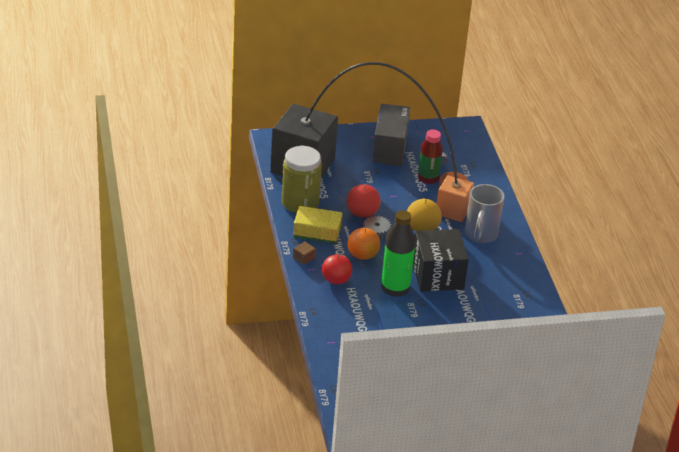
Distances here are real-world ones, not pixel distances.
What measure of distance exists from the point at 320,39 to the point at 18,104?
5.010 ft

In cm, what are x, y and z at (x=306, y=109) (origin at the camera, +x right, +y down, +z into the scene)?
(-7.0, -24.9, 357.6)

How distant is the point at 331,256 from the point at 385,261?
0.378 ft

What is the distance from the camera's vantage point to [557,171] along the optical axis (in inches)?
195.01

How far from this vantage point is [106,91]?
16.843 feet

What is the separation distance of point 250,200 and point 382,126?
59.1 centimetres

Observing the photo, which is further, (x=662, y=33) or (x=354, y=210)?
(x=662, y=33)

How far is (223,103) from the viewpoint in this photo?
5.123m

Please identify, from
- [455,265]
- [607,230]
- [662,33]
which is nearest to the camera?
[455,265]

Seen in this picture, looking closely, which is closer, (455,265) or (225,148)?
(455,265)

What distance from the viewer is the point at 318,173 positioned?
3436 millimetres

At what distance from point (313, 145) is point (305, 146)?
42 millimetres

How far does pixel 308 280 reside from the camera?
3.321 meters

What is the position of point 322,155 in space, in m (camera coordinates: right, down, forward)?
(-0.037, -0.149, 3.539)

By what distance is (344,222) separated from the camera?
11.396ft

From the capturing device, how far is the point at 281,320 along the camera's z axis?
4368mm

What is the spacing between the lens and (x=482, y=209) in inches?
133.65
